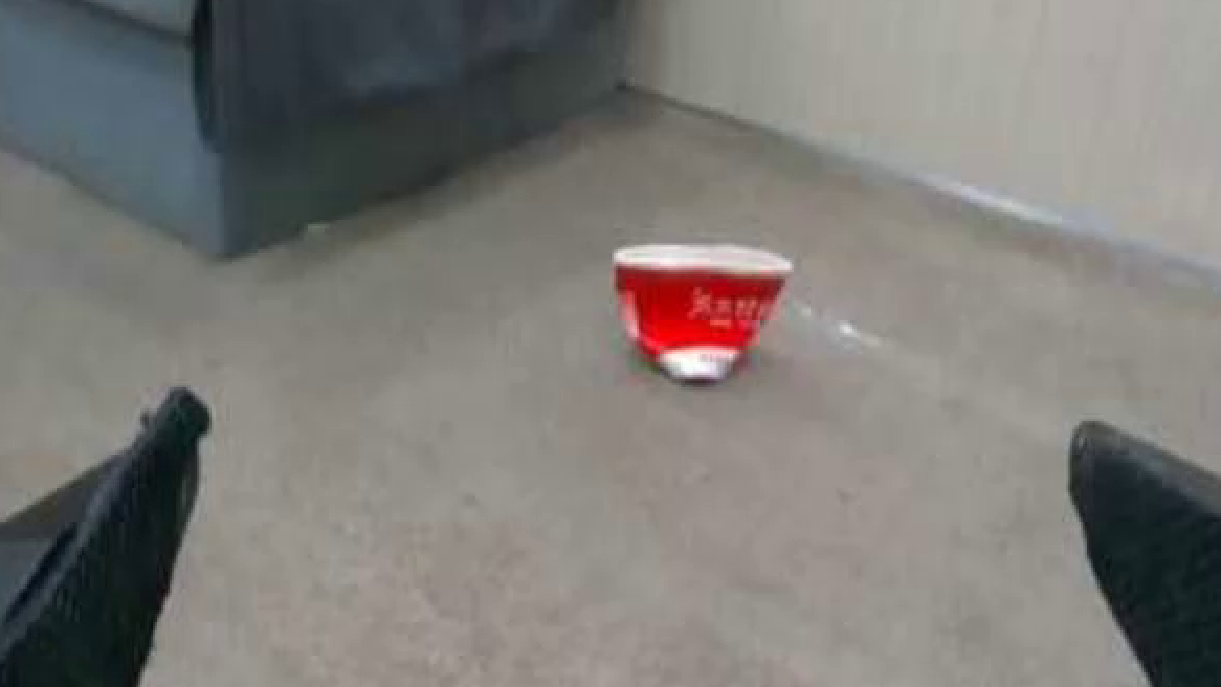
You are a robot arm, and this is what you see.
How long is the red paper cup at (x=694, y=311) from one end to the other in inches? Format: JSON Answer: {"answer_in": 5.1}
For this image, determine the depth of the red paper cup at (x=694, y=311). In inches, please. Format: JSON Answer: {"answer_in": 35.6}
